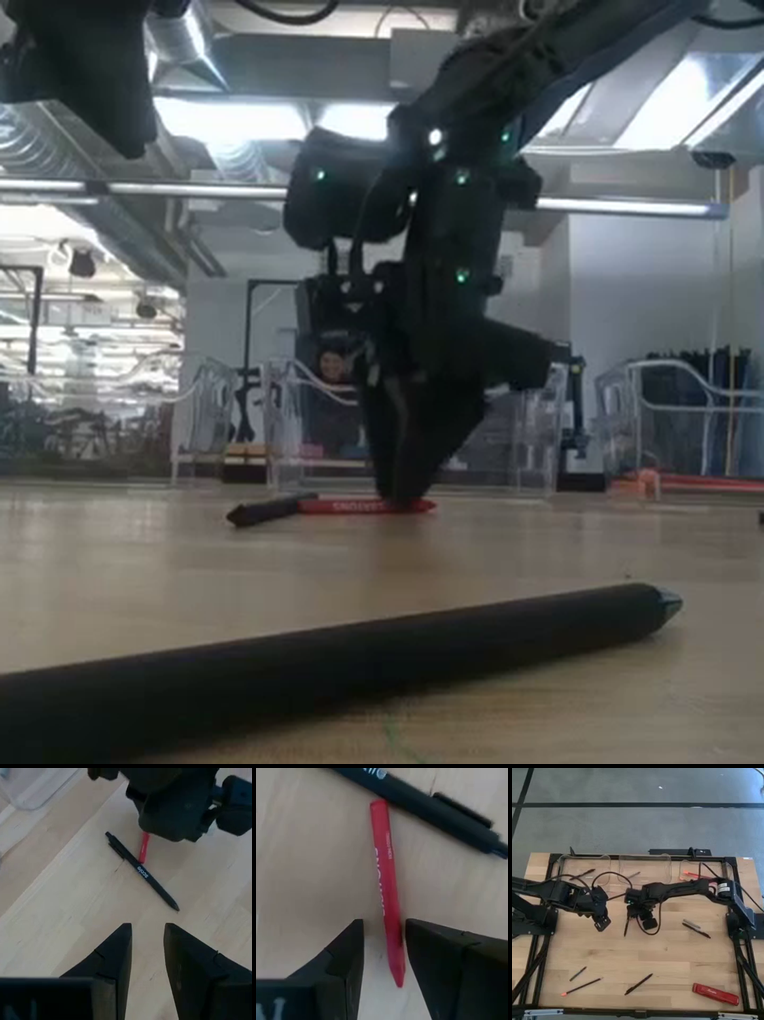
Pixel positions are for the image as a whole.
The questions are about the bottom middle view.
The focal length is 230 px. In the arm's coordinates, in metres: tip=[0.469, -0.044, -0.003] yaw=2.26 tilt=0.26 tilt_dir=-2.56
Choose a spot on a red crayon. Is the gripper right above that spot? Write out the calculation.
Red crayon: at (386, 888)
Going straight down, the gripper lands at: (383, 930)
Offset right in the picture ~ 0.001 m
Offset up in the picture ~ 0.021 m
Picture right, in the arm's axes = (cos(yaw), sin(yaw)) = (cos(2.26), sin(2.26)) = (-0.636, 0.772)
Picture up, in the arm's axes = (-sin(yaw), cos(yaw)) = (-0.772, -0.636)
Move = offset right * picture right + offset up * picture up = 0.001 * (-0.636, 0.772) + 0.021 * (-0.772, -0.636) = (-0.017, -0.013) m
New position = tip + move = (0.469, -0.044) + (-0.017, -0.013) = (0.452, -0.057) m
Length of the move = sqrt((-0.017)**2 + (-0.013)**2) = 0.021 m
Lined up (within 0.02 m)? 0.021 >= 0.02, so no
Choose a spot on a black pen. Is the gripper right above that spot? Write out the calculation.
Black pen: at (419, 799)
Going straight down, the gripper lands at: (383, 930)
Offset right in the picture ~ 0.015 m
Offset up in the picture ~ 0.059 m
Picture right, in the arm's axes = (cos(yaw), sin(yaw)) = (cos(2.26), sin(2.26)) = (-0.636, 0.772)
Picture up, in the arm's axes = (-sin(yaw), cos(yaw)) = (-0.772, -0.636)
Move = offset right * picture right + offset up * picture up = 0.015 * (-0.636, 0.772) + 0.059 * (-0.772, -0.636) = (-0.055, -0.026) m
New position = tip + move = (0.469, -0.044) + (-0.055, -0.026) = (0.414, -0.070) m
Length of the move = sqrt((-0.055)**2 + (-0.026)**2) = 0.061 m
Lined up (within 0.02 m)? 0.061 >= 0.02, so no
